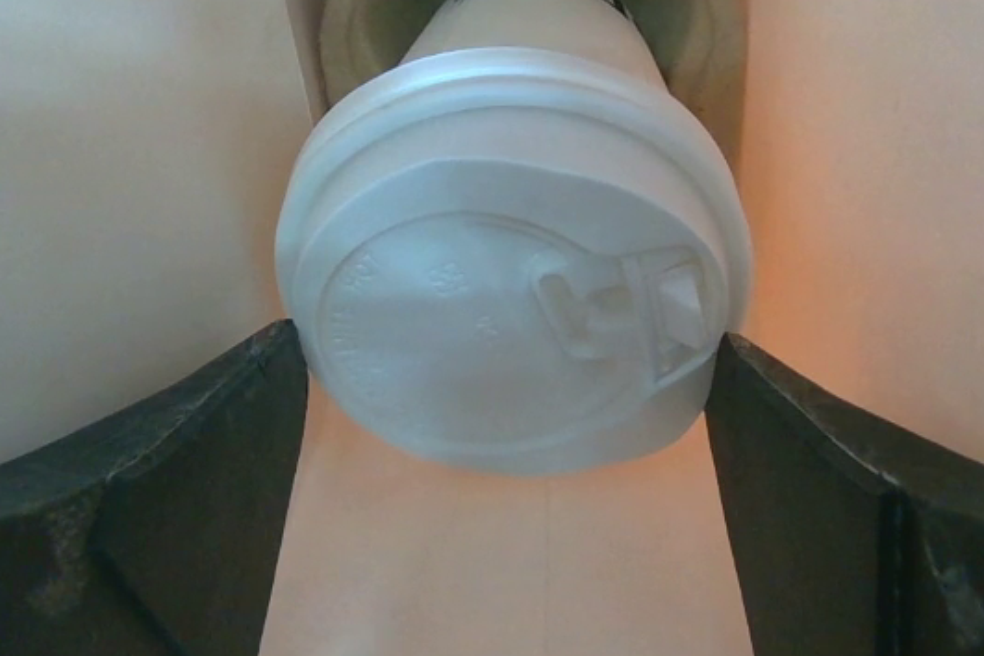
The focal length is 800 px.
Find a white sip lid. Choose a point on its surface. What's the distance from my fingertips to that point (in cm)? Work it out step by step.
Where the fingertips would meet: at (505, 346), depth ≈ 14.9 cm
White sip lid: at (512, 238), depth ≈ 12.2 cm
Forward = object depth − fingertip depth = 12.2 − 14.9 = -2.7 cm
Right of the fingertips ≈ 0.2 cm
Down from the fingertips ≈ -2.0 cm
Straight-line distance = √(forward² + right² + down²) = √((-2.7)² + 0.2² + (-2.0)²) = 3.4 cm
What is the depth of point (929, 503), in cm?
7.0
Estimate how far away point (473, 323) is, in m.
0.130
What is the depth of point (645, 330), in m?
0.130
